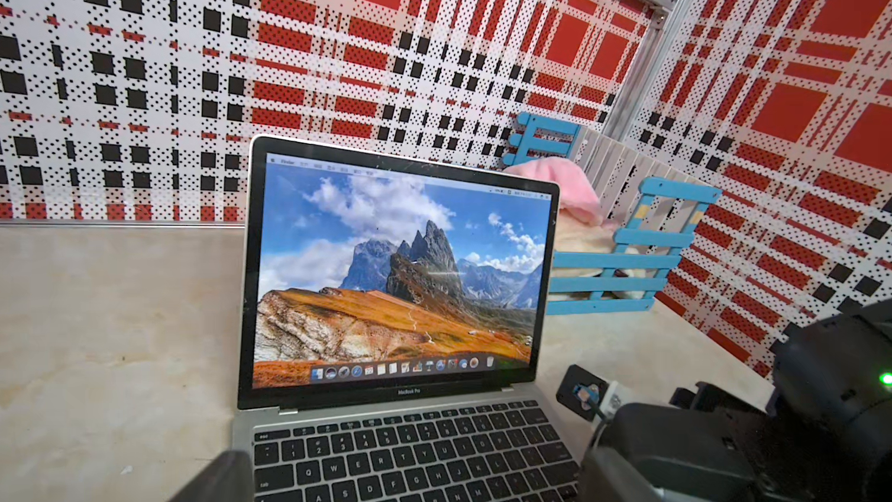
| TCP advance needed to reach the laptop @ (396, 424) | 182 millimetres |
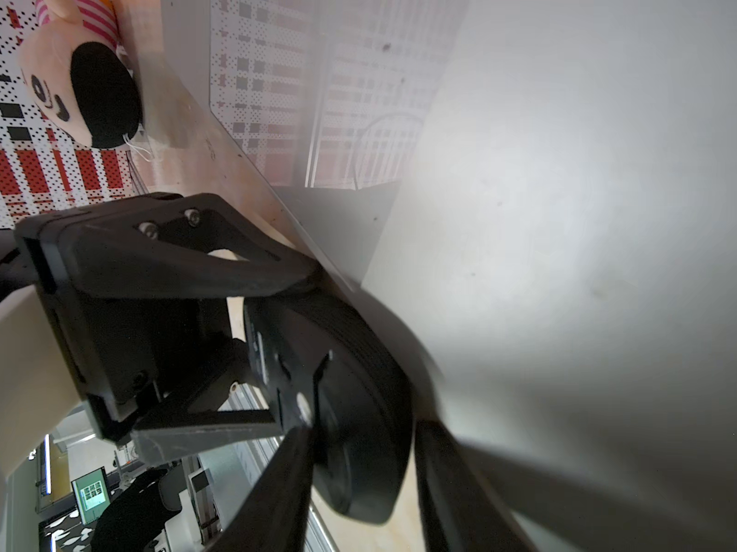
| TCP advance needed to reach the plush doll @ (77, 77) | 292 millimetres |
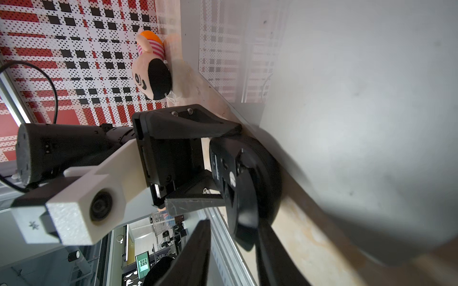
| TCP advance needed to reach the plush doll @ (151, 75) | 371 millimetres |
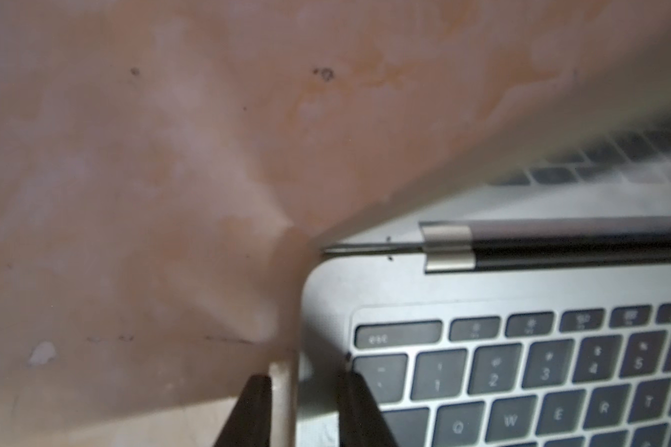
| TCP advance needed to reach the laptop @ (547, 311) | 15 millimetres |
